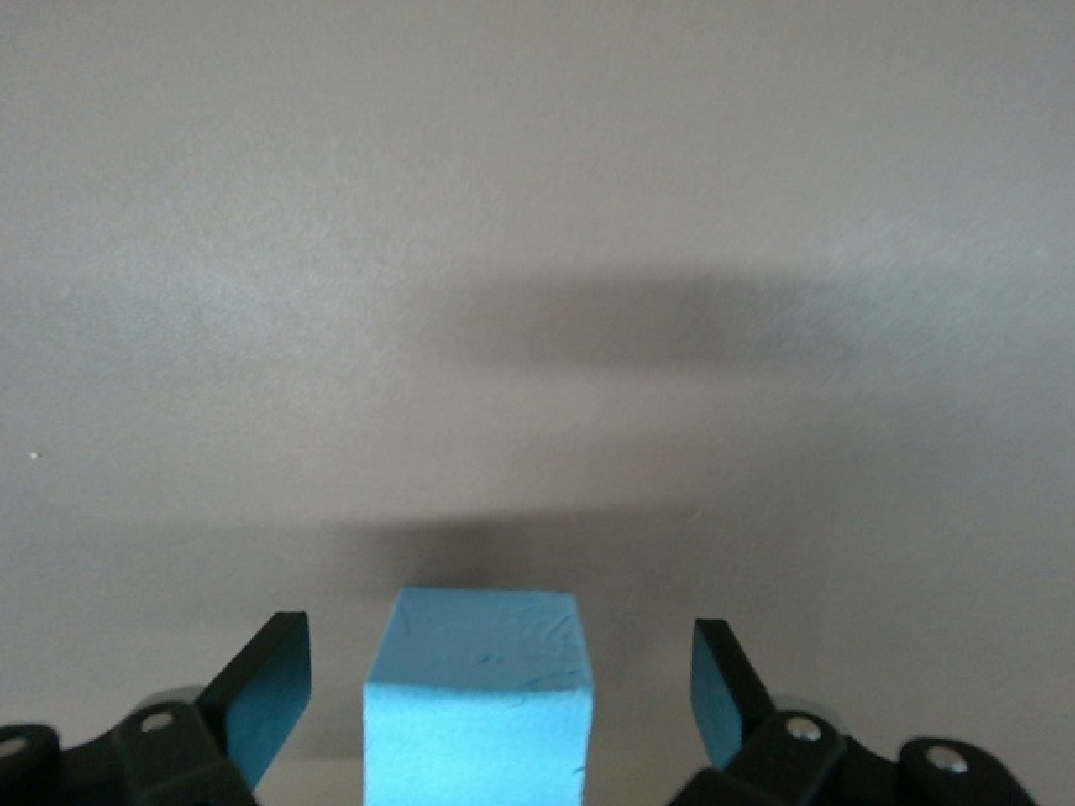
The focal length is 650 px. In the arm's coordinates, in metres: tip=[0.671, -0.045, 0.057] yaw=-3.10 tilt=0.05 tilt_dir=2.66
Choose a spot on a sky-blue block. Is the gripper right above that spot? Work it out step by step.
Sky-blue block: pixel (479, 684)
Going straight down, the gripper lands at: (504, 577)
Gap right in the picture: about -0.005 m
Gap up in the picture: about -0.007 m
Picture right, in the arm's axes = (cos(yaw), sin(yaw)) = (cos(-3.10), sin(-3.10)) = (-0.999, -0.042)
Picture up, in the arm's axes = (-sin(yaw), cos(yaw)) = (0.042, -0.999)
Move = gap right * picture right + gap up * picture up = -0.005 * (-0.999, -0.042) + (-0.007) * (0.042, -0.999) = (0.005, 0.007) m
Target = tip + move = (0.671, -0.045) + (0.005, 0.007) = (0.676, -0.038) m
Distance to move = sqrt(0.005^2 + 0.007^2) = 0.009 m
Lined up (within 0.02 m)? 0.009 < 0.02, so yes
